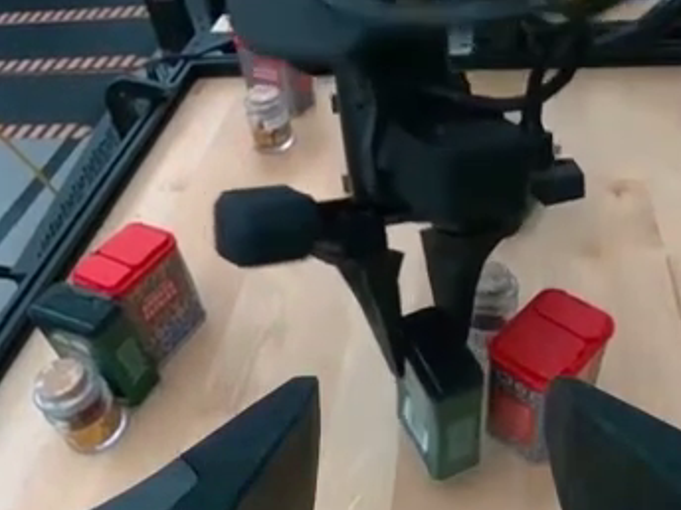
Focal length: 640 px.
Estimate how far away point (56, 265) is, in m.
0.537
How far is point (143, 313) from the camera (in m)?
0.433
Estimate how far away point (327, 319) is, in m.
0.482
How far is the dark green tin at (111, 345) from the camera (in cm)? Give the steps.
True size ≈ 9.2 cm
Opposite edges: (46, 295), (157, 381)
Size in pixels = √((157 − 46)² + (381 − 295)²) = 140 px
Distance from the camera = focal length × true size / size in pixels = 640 × 9.2 / 140 = 42.1 cm
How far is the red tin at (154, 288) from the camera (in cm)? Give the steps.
True size ≈ 9.0 cm
Opposite edges: (104, 242), (196, 326)
Size in pixels = √((196 − 104)² + (326 − 242)²) = 125 px
Distance from the camera = focal length × true size / size in pixels = 640 × 9.0 / 125 = 46.1 cm
